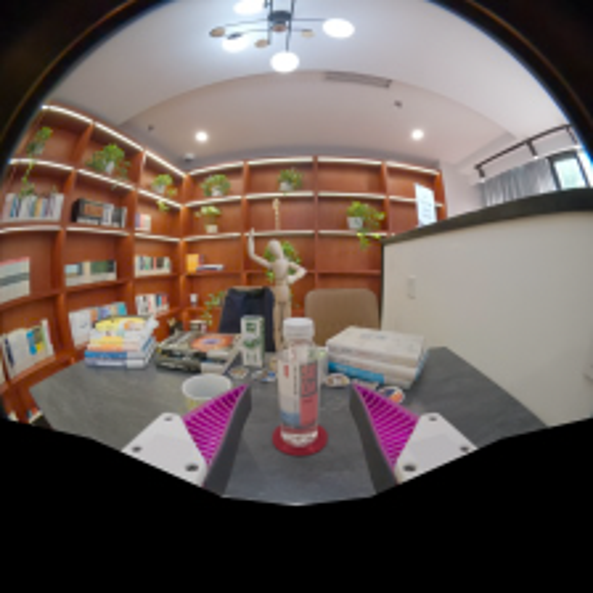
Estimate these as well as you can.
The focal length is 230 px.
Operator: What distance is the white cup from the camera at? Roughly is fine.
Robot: 34 cm.
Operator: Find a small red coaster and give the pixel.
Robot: [300, 448]
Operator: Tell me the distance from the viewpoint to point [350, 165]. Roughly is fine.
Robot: Looks like 237 cm.
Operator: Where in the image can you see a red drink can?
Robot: There isn't a red drink can in this view.
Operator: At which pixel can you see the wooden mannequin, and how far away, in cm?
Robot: [281, 271], 54 cm
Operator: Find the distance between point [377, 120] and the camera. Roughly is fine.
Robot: It's 162 cm away.
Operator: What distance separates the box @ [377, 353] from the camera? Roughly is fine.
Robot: 49 cm or so.
